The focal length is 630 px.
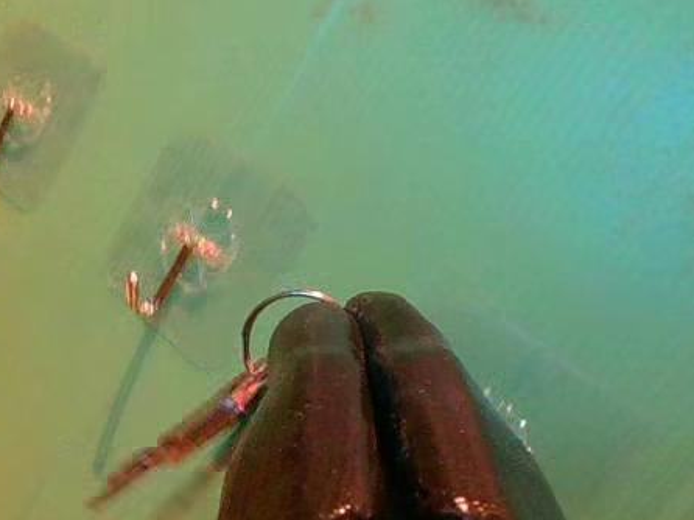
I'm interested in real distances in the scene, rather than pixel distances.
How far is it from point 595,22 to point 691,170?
0.04m

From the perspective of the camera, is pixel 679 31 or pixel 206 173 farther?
pixel 206 173

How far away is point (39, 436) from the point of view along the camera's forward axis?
0.17 m

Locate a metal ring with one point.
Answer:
(277, 305)

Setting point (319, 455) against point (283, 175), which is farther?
point (283, 175)

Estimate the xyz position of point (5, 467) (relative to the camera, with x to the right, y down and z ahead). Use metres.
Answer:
(-0.100, 0.061, 0.175)

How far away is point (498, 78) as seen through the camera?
0.451 feet

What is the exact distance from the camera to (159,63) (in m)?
0.17

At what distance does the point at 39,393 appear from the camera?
17.4 cm

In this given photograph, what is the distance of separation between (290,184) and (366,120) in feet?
0.08

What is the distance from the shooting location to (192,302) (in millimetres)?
157

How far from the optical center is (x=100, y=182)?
0.18 m

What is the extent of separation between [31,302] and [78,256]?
0.073 feet

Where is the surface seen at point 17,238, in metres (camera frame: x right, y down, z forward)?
(-0.100, -0.006, 0.186)

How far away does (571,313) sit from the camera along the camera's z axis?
4.91 inches

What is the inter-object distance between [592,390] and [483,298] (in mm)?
27

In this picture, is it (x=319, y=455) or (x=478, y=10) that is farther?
(x=478, y=10)

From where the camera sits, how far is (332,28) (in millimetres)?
156
